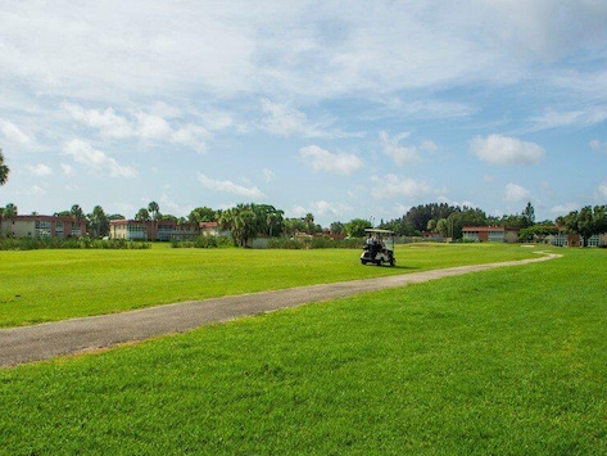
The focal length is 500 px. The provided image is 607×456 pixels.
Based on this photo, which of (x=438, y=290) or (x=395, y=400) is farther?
(x=438, y=290)

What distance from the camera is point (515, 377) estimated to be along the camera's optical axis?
7868mm

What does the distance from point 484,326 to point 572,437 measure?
237 inches

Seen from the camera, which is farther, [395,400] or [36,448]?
[395,400]

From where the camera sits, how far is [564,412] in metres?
6.54

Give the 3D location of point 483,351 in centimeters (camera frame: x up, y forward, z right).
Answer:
(-228, 941, 330)

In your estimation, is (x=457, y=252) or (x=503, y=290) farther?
(x=457, y=252)

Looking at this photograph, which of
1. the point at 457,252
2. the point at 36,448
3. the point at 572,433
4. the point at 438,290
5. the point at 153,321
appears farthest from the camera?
the point at 457,252

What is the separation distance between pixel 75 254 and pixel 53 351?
50.1 metres

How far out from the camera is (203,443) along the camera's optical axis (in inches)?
205

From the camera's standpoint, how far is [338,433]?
18.2 feet

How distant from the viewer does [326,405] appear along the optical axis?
21.0 ft

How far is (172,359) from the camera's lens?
818 cm

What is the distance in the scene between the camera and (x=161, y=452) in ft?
16.2

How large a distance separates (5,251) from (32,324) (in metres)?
63.7

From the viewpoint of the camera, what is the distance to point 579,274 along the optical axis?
28100 mm

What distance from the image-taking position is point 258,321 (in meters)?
12.0

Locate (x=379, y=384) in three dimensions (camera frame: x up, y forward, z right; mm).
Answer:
(-2242, 7188, 1072)

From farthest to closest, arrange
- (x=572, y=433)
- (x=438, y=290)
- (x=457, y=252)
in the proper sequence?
1. (x=457, y=252)
2. (x=438, y=290)
3. (x=572, y=433)

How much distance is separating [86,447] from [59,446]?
282 mm

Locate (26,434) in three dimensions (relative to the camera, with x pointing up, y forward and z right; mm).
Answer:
(-2227, 5196, -2982)

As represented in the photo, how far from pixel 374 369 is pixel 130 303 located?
1016cm

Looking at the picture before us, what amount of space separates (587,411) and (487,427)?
165 cm
